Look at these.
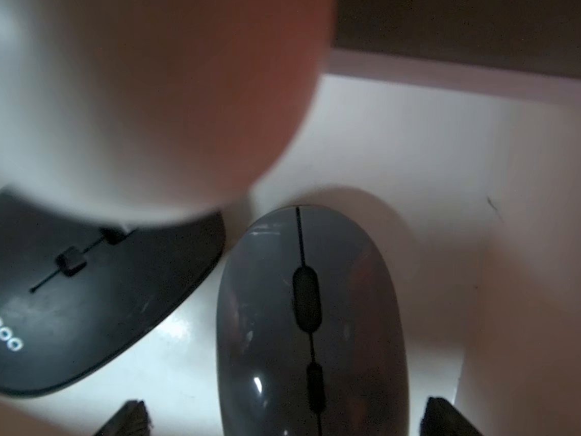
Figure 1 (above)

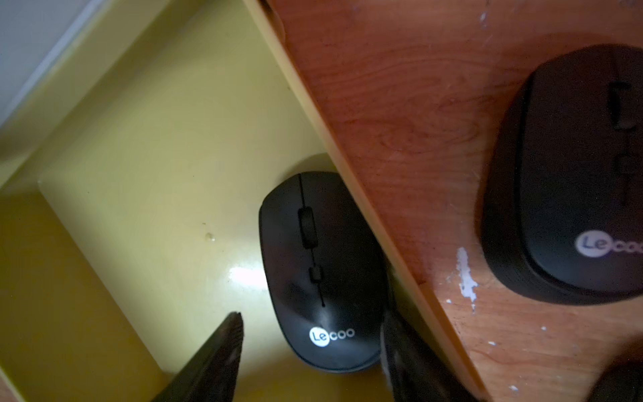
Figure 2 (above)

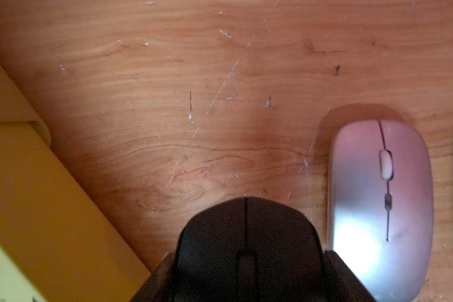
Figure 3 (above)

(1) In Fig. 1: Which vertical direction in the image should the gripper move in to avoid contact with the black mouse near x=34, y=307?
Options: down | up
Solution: down
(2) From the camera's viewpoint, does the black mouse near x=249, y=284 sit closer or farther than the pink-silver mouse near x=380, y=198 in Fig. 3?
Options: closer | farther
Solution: closer
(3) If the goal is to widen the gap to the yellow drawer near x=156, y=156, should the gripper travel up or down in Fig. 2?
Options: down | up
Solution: down
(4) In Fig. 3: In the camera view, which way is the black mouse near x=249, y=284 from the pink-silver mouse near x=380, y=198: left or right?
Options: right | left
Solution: left
